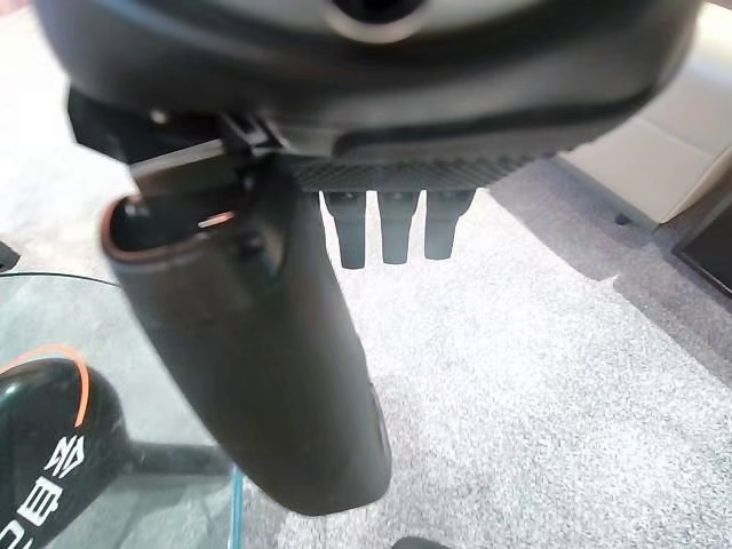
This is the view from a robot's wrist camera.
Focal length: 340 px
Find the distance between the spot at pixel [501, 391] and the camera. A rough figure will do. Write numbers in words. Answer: Fifty-three centimetres.
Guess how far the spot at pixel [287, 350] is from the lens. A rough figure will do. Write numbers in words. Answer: Seven centimetres.
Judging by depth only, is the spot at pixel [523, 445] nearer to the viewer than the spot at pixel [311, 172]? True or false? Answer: False.
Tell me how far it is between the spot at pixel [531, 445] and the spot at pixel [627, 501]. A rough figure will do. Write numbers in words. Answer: Twelve centimetres.
